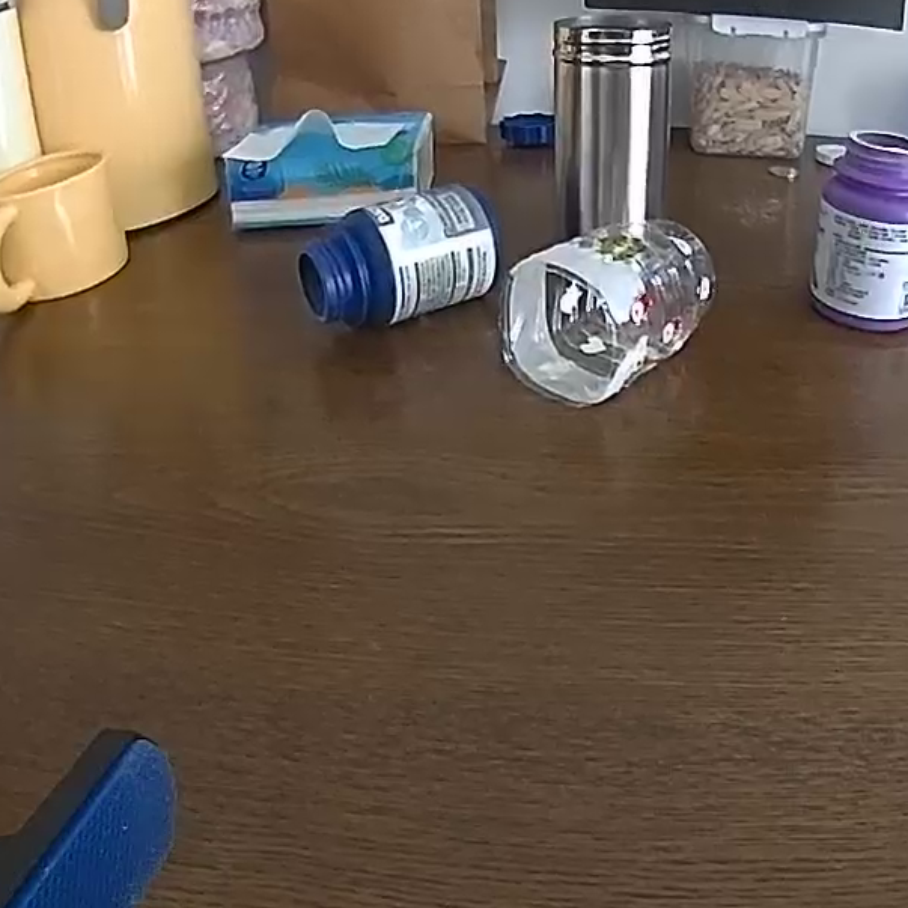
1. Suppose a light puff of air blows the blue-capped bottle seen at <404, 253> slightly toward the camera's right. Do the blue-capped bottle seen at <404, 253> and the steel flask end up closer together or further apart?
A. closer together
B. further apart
A.
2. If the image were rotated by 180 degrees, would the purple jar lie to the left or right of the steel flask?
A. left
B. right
A.
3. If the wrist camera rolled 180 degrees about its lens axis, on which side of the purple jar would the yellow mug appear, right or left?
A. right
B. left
A.
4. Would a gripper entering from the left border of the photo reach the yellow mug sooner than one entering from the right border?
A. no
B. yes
B.
